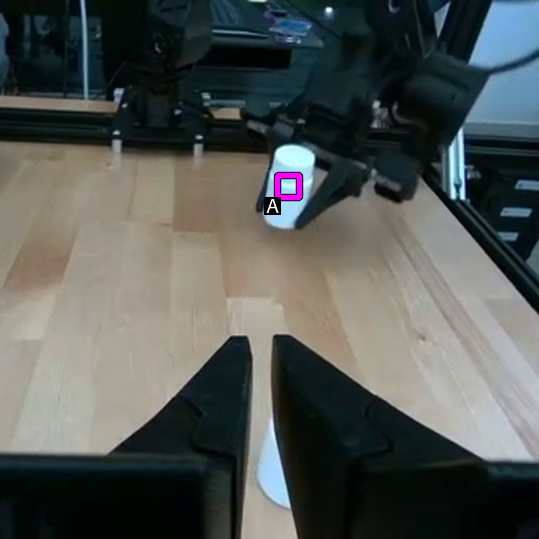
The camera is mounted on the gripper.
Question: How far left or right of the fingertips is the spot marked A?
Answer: Should be 6.4 cm right.

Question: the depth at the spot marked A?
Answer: 42.6 cm.

